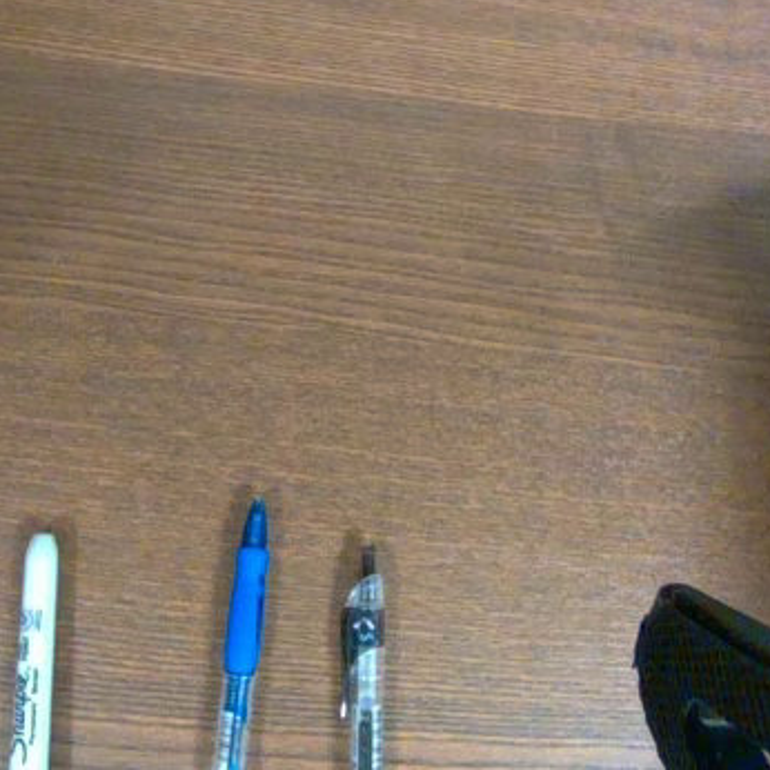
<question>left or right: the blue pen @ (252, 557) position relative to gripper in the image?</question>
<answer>Left</answer>
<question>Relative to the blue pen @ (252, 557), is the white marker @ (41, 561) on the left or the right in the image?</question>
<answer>Left</answer>
